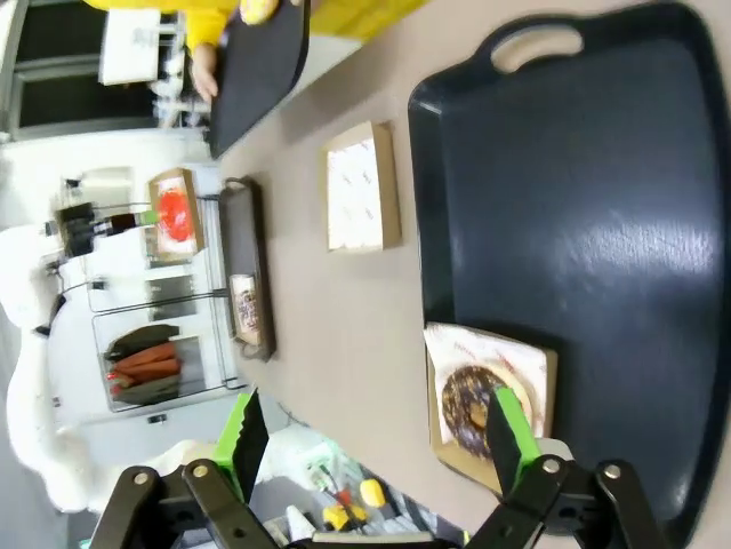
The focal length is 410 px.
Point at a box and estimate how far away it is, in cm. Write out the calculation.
Position in the image: (359, 168)
Edges: (354, 127), (365, 251)
Apparent span = sqrt((365 - 354)^2 + (251 - 127)^2) = 124 px
True span: about 15.1 cm
Distance = focal length * true span / apparent span = 410 * 15.1 / 124 = 49.9 cm
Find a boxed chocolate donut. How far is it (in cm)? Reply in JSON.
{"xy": [471, 360], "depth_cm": 35.7}
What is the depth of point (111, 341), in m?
3.561
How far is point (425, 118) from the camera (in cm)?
37.9
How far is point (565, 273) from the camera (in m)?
0.296
